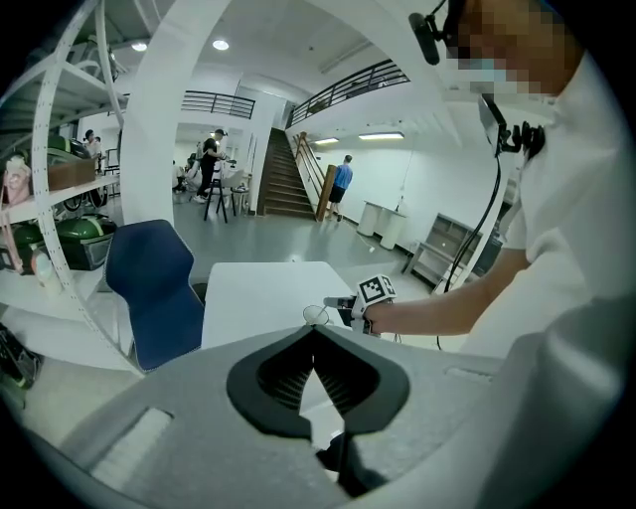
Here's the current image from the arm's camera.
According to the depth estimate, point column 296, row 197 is 3.57 m from the camera.
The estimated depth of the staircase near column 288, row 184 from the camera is 3.71 m.
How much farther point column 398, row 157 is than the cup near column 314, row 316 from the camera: 2.48 m.
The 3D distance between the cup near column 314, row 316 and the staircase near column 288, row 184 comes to 3.92 m.
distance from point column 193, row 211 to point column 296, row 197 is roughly 2.29 m
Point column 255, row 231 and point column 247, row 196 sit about 1.11 m from each other.
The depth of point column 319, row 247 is 2.18 m.
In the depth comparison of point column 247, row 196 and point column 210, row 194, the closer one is point column 210, row 194.
